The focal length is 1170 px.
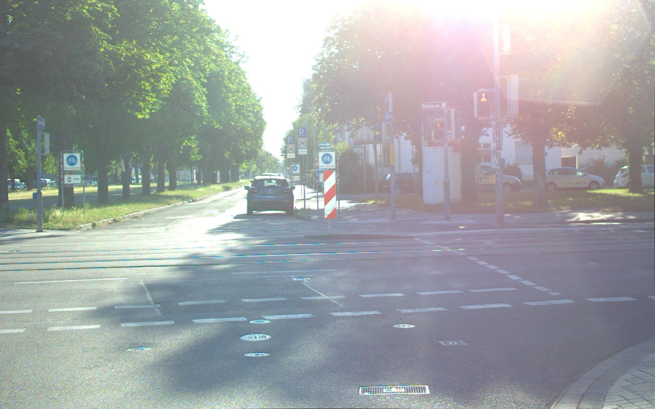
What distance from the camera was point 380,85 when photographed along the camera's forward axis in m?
45.2

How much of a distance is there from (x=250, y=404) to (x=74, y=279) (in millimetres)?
8677

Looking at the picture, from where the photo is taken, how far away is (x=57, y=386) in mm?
8541

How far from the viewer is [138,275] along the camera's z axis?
16.4 metres

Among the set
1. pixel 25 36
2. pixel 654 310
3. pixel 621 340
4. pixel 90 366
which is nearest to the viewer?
pixel 90 366

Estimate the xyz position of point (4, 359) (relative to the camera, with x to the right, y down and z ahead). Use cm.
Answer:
(-267, 132, 974)

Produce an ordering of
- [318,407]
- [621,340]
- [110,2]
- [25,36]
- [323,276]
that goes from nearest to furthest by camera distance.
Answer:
[318,407]
[621,340]
[323,276]
[25,36]
[110,2]

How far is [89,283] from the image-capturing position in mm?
15497

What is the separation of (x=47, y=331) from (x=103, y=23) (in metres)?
28.4

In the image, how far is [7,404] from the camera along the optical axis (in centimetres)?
791

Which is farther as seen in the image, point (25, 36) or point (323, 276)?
point (25, 36)

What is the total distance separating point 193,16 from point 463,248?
30.9m

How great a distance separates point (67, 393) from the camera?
8.25 m

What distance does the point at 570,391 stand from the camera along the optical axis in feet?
26.7

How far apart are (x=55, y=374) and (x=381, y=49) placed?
38.6 meters

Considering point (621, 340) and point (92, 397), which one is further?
point (621, 340)

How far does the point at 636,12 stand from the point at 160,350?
26.1 meters

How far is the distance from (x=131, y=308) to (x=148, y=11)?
34.6 m

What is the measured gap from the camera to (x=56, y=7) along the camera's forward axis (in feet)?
125

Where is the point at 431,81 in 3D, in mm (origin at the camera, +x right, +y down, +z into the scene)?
(3421, -3820, 37659)

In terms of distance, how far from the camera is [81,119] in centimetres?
5035

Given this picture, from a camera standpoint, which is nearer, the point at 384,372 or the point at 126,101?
the point at 384,372

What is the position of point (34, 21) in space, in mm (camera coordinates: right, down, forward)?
(-9274, -5662, 37313)
